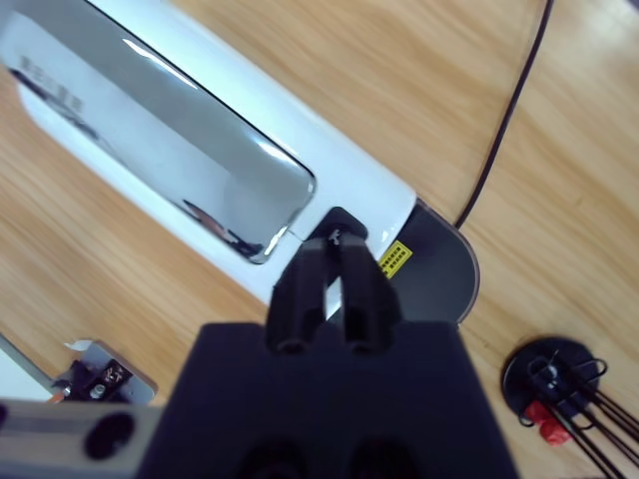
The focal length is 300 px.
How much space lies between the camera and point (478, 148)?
0.321 m

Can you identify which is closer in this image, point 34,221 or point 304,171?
point 304,171

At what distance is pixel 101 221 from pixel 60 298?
0.129 m

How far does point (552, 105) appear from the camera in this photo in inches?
12.12

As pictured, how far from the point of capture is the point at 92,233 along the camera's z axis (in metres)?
0.378

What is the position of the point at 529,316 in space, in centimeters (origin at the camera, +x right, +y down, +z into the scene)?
(23.5, 7.3, 34.4)

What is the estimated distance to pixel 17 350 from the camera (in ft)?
1.371

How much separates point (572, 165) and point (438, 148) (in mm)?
143

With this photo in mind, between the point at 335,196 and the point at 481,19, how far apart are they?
31.4 centimetres

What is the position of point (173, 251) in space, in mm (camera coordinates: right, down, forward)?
(-194, -2, 372)

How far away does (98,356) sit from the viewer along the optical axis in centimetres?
39.4

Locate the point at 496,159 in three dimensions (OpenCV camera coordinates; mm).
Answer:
(184, -103, 322)

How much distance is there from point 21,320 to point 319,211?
20.59 inches

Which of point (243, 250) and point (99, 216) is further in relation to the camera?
point (99, 216)

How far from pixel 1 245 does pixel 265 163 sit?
1.633 ft

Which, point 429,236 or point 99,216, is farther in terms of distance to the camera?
point 99,216

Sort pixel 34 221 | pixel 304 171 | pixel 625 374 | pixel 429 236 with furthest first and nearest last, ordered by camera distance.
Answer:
1. pixel 34 221
2. pixel 625 374
3. pixel 429 236
4. pixel 304 171

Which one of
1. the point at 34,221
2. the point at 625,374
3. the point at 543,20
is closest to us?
the point at 543,20

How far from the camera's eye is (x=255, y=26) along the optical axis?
324 millimetres

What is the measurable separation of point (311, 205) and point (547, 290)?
335mm

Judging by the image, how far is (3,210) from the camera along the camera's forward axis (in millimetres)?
386

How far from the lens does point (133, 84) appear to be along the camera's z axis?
133 mm

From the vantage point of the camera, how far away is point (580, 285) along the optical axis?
333 millimetres
